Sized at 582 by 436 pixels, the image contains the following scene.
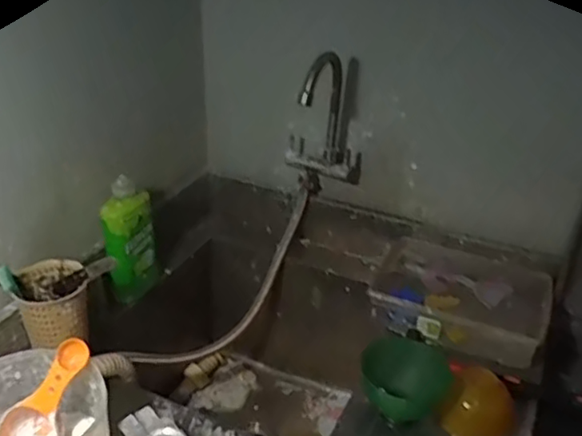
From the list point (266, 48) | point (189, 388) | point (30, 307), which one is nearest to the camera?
point (30, 307)

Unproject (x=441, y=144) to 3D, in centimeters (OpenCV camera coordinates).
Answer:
(24.8, -12.1, 101.2)

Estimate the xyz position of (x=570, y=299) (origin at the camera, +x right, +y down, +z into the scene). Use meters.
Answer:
(0.445, 0.129, 0.977)

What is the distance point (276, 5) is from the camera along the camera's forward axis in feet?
3.416

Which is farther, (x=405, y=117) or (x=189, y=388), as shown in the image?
(x=189, y=388)

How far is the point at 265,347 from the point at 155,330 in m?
0.239

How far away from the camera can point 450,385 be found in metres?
0.821

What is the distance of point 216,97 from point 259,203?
0.220 m

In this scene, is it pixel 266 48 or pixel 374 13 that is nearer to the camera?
pixel 374 13

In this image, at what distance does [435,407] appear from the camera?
2.730 feet

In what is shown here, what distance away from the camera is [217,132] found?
1.223m

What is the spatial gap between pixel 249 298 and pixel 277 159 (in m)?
0.275

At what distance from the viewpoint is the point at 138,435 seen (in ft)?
2.181

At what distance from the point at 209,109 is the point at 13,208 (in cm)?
45.5

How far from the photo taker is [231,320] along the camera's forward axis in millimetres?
1261

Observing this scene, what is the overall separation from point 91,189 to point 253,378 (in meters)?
0.517

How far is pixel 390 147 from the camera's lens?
3.487 ft

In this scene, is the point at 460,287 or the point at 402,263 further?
the point at 402,263

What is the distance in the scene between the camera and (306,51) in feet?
3.442

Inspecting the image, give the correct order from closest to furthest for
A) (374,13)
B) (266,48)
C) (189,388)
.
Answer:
(374,13) < (266,48) < (189,388)

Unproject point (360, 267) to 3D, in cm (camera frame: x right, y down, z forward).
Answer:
(13.1, 9.2, 115.0)

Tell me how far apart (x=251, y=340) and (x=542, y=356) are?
1.958ft

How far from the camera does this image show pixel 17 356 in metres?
0.694
